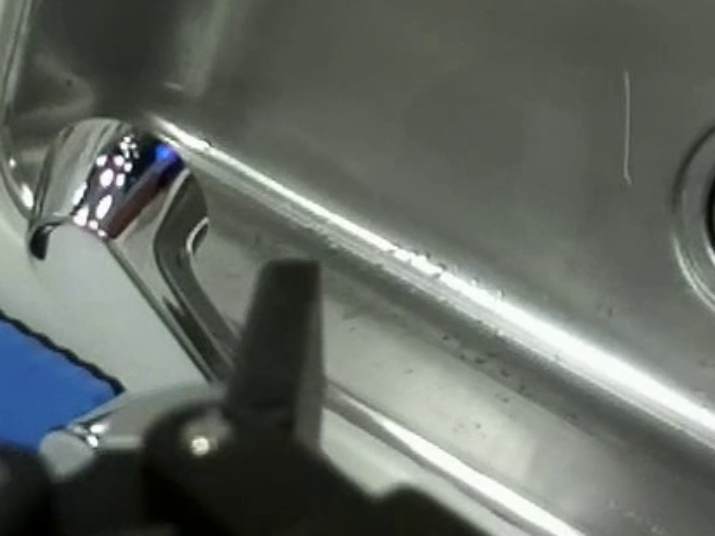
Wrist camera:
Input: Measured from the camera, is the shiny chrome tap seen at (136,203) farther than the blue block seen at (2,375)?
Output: no
